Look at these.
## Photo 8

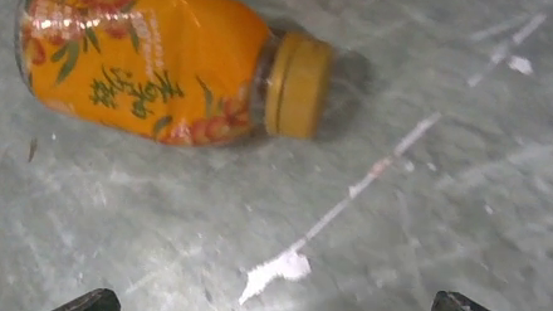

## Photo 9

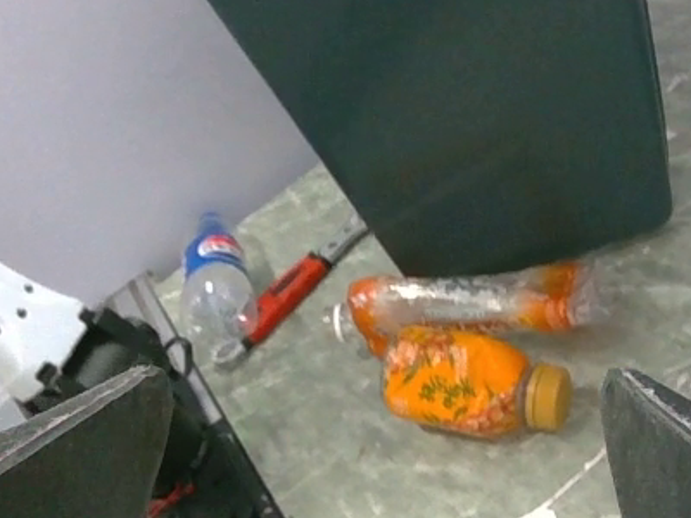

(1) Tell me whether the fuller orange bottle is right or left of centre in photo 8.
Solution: left
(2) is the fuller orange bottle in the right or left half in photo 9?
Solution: right
